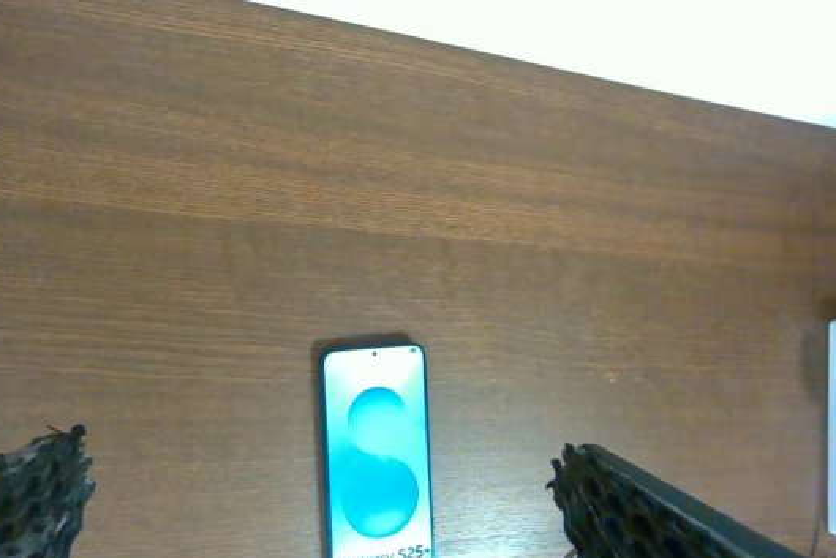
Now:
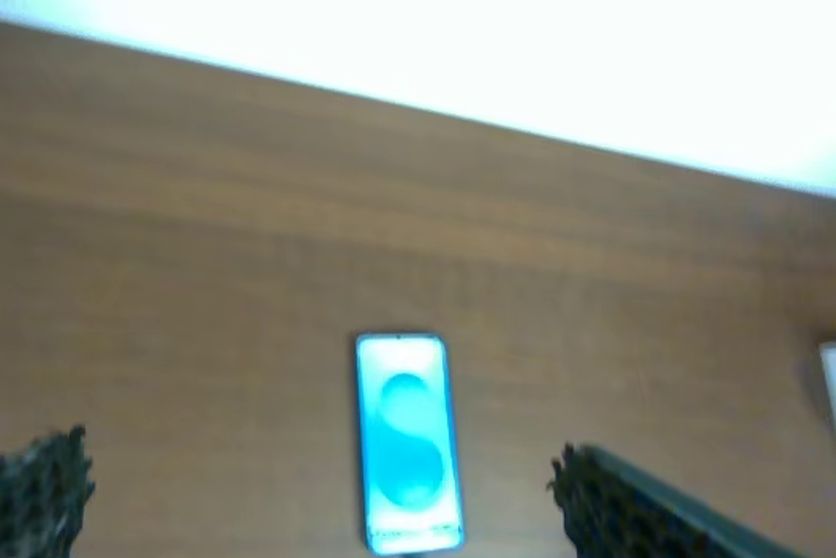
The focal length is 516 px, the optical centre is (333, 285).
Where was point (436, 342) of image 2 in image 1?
[415, 350]
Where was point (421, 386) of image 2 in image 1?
[395, 400]
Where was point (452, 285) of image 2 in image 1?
[435, 273]
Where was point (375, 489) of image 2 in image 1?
[339, 517]
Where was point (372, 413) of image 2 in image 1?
[338, 435]
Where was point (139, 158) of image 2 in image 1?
[35, 126]
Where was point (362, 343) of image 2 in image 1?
[330, 359]
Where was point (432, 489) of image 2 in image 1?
[403, 513]
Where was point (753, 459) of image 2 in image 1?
[737, 443]
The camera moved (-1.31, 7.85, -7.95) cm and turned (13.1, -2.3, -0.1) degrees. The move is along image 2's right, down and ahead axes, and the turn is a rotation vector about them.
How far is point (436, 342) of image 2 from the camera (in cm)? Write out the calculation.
Match in image 1: (415, 350)
Lens distortion: small
Without the rotation = (415, 350) rotated by (-13.1, 2.3, 0.1) degrees = (442, 477)
Parallax in y = 477 - 342 = 135 px
Pixels from centre = 477 - 285 = 192 px
Depth = (focal length * move down - pixels from centre * move ahead) / parallax = (516 * 7.85 - 192 * (-7.95)) / 135 = (4050.6 - (-1526.4)) / 135 = 5577 / 135 = 41.3 cm
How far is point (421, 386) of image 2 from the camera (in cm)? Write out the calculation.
Match in image 1: (395, 400)
Lens distortion: small
Without the rotation = (395, 400) rotated by (-13.1, 2.3, 0.1) degrees = (422, 534)
Parallax in y = 534 - 386 = 148 px
Pixels from centre = 534 - 285 = 249 px
Depth = (focal length * move down - pixels from centre * move ahead) / parallax = (516 * 7.85 - 249 * (-7.95)) / 148 = (4050.6 - (-1979.55)) / 148 = 6030.15 / 148 = 40.7 cm
